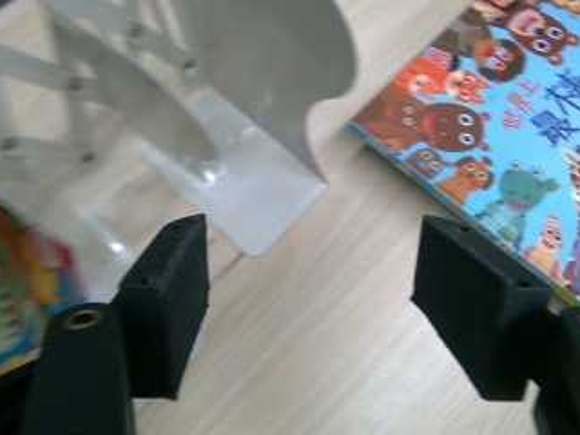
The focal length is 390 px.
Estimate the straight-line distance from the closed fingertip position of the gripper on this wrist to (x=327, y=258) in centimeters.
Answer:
18.4

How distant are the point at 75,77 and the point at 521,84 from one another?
313 mm

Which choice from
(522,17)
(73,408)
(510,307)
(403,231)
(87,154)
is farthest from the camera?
(522,17)

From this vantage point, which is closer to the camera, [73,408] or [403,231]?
[73,408]

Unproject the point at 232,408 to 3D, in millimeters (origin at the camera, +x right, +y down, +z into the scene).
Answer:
(-39, 129, 263)

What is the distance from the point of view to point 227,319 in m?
0.281

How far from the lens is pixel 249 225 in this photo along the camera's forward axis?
0.301 meters

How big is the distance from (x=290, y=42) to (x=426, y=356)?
0.726 feet

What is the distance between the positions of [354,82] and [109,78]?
0.439ft

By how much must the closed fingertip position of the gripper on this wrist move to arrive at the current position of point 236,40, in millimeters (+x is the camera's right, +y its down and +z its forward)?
(-39, -116, 126)

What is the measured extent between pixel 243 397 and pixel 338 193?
16.4cm

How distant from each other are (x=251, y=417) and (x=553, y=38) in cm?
36.9

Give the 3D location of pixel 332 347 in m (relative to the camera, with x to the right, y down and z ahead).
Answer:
(0.030, 0.091, 0.276)

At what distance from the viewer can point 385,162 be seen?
1.048 feet

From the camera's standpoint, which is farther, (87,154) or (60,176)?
(60,176)

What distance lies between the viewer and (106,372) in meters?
0.055

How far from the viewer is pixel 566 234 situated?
0.265 metres

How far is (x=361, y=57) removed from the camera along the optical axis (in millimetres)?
350

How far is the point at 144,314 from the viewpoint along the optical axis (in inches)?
2.76

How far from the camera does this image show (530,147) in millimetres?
286

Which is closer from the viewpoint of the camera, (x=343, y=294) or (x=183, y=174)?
(x=343, y=294)

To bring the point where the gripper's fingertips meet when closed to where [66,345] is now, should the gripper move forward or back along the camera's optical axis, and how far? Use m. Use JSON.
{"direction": "back", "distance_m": 0.054}

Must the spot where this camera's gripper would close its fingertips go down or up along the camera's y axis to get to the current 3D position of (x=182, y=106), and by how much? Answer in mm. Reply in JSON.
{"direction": "up", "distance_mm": 57}

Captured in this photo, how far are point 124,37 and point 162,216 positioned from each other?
0.421 feet

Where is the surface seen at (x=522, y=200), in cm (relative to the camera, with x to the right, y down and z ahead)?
(15.9, -1.2, 27.2)

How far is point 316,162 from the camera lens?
0.297 m

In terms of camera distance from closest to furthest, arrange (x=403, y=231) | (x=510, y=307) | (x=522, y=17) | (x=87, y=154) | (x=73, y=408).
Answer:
1. (x=73, y=408)
2. (x=510, y=307)
3. (x=87, y=154)
4. (x=403, y=231)
5. (x=522, y=17)
